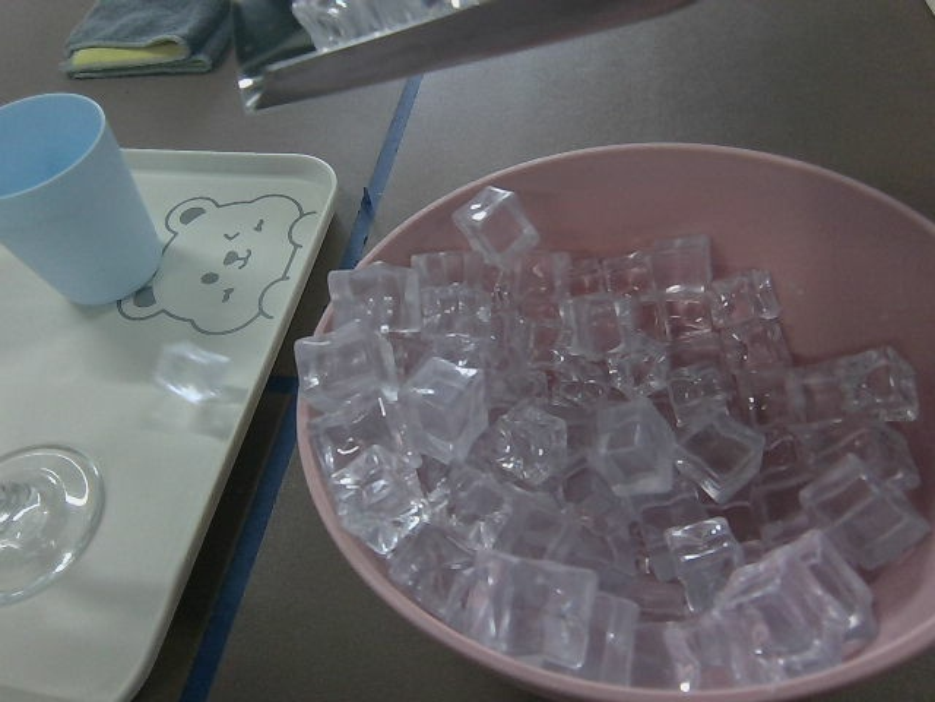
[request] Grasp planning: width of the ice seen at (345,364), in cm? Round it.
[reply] 3 cm wide.
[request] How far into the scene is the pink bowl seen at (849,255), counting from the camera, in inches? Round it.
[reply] The pink bowl seen at (849,255) sits about 10 in away.
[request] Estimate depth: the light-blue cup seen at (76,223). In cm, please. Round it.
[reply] Looks like 32 cm.
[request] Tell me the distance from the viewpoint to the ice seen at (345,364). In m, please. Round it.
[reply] Roughly 0.21 m from the viewpoint.
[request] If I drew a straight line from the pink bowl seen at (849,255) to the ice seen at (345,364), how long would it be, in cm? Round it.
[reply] 18 cm or so.
